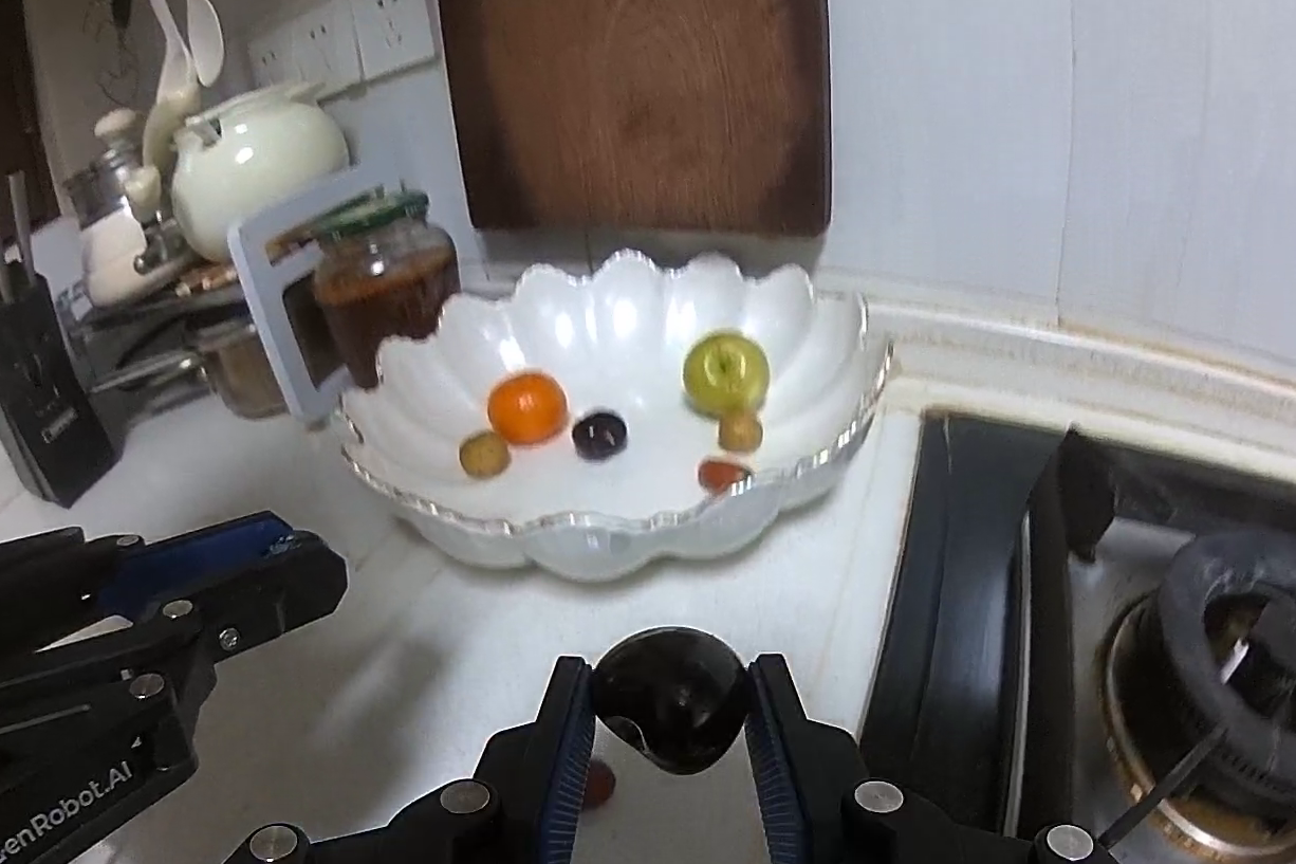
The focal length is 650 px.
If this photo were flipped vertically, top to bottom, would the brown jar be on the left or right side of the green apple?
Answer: left
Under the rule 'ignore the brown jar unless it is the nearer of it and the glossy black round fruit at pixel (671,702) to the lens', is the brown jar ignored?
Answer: yes
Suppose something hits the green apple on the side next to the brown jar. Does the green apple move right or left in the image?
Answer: right
